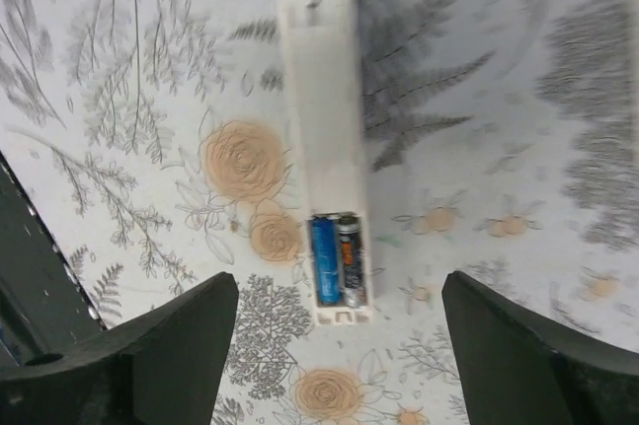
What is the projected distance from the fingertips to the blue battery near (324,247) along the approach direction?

36 millimetres

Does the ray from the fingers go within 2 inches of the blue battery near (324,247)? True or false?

true

